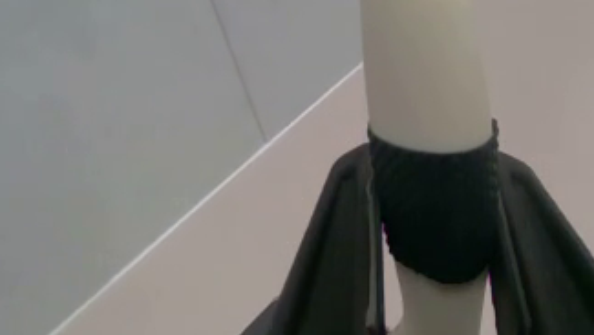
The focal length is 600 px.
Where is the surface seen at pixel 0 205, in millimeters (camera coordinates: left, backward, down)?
(218, -478, 30)

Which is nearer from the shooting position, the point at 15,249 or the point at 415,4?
the point at 415,4

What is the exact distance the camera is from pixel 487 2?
2.535ft

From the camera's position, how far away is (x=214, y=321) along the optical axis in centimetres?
48.8

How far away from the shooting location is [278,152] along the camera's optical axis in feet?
2.143

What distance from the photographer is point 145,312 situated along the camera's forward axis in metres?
0.518

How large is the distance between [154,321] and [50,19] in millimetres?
246

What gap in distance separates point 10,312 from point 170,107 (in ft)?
0.699

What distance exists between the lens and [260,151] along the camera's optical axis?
0.659m

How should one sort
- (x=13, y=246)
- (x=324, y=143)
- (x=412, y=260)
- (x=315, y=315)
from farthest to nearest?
(x=324, y=143) > (x=13, y=246) > (x=412, y=260) > (x=315, y=315)

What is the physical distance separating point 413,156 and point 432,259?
2.0 centimetres

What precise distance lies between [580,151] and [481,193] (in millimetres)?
491

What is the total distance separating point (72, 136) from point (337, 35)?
1.069 feet

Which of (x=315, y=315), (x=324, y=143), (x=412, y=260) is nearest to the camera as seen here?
(x=315, y=315)

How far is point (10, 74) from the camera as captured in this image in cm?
46.0

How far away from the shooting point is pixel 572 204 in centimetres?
47.3

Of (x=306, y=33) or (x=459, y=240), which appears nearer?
(x=459, y=240)

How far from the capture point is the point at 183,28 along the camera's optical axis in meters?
0.553

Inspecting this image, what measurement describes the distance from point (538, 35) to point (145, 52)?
1.489ft

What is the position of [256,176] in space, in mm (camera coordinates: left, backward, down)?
(40, -628, 10)

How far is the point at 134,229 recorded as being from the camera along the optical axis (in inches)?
22.43

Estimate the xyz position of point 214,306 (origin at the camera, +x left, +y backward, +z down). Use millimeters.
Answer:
(67, -501, 115)

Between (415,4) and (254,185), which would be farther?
(254,185)
